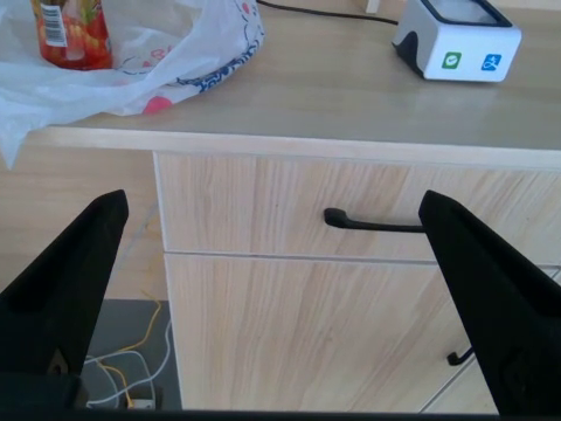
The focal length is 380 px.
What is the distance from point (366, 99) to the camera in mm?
408

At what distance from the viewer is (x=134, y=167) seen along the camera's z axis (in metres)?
0.91

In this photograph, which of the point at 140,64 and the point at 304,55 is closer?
the point at 140,64

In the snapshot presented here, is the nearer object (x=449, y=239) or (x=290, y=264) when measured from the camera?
(x=449, y=239)

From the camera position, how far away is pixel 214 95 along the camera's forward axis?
381 millimetres

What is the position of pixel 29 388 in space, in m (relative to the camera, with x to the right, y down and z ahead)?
(-0.042, 0.030, 0.060)

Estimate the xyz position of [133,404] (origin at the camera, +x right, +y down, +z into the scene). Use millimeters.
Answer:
(-408, 540, 1032)

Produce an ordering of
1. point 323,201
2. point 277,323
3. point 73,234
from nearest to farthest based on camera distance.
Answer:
1. point 73,234
2. point 323,201
3. point 277,323

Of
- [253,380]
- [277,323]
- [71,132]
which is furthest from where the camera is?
[253,380]

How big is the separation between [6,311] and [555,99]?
1.797 feet

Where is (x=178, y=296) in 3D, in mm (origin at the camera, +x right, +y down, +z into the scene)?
(-129, 109, 478)

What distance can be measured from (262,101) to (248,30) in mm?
79

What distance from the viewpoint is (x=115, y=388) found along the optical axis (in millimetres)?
1059

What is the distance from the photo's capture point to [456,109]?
412 mm

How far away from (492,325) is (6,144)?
0.32m

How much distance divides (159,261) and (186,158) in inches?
33.11

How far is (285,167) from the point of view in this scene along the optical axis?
1.177 ft

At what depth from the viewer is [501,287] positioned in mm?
94

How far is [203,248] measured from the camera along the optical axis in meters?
0.42

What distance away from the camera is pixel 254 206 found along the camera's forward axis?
1.271 ft

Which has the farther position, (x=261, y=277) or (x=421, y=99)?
(x=261, y=277)

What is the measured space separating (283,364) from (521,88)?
0.49m

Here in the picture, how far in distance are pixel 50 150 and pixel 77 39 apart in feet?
2.06
